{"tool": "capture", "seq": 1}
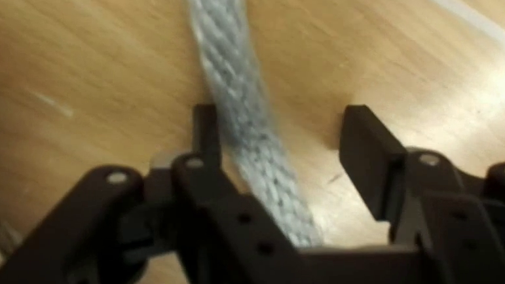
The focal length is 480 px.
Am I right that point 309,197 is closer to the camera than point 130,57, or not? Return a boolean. false
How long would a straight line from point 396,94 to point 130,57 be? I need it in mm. 91
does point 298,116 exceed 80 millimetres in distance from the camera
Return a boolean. true
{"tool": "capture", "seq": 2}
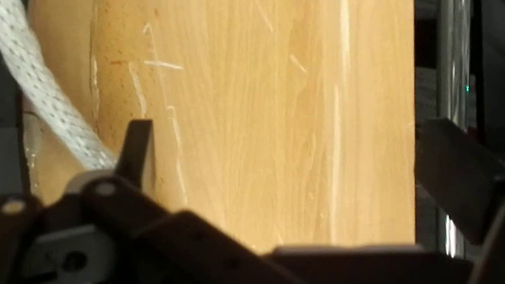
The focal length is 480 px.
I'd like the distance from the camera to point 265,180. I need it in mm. 385
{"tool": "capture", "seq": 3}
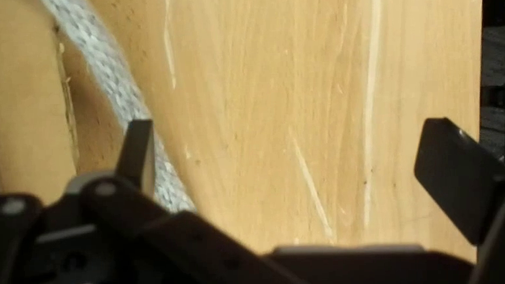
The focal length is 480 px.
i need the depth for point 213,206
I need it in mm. 309
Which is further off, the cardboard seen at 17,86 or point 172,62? point 172,62
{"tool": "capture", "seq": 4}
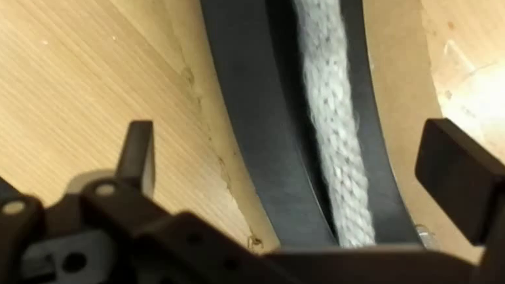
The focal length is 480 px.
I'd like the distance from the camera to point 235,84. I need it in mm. 198
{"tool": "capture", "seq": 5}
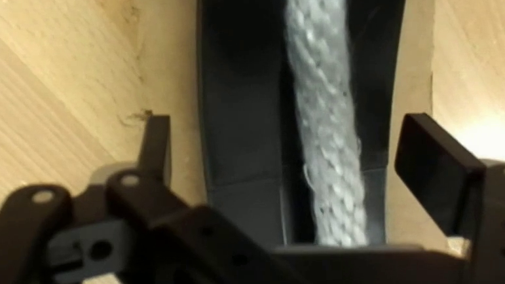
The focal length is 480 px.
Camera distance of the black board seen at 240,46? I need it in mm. 142
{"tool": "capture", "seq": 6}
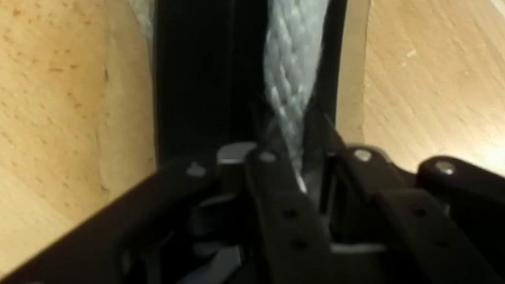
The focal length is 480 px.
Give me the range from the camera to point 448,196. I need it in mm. 119
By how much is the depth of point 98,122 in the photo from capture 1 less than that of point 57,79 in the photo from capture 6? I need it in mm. 55
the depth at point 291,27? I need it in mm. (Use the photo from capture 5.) 142
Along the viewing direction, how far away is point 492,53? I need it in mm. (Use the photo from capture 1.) 171
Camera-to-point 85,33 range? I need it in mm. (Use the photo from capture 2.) 276
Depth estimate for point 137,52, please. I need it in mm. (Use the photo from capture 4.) 262
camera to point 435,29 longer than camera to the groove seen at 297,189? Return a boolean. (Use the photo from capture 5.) true
